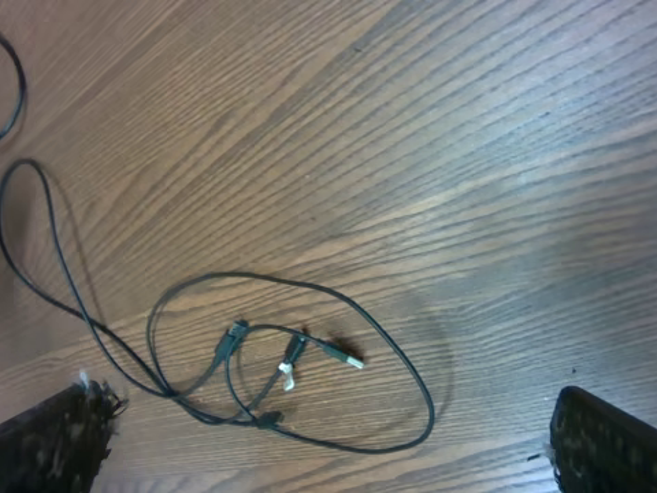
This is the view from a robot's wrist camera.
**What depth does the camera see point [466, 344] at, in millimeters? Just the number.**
287

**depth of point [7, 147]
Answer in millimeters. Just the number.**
489

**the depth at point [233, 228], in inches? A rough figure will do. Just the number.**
14

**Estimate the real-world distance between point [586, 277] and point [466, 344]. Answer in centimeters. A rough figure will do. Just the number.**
8

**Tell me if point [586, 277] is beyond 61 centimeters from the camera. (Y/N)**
N

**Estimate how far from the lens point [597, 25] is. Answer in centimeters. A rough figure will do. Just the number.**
23

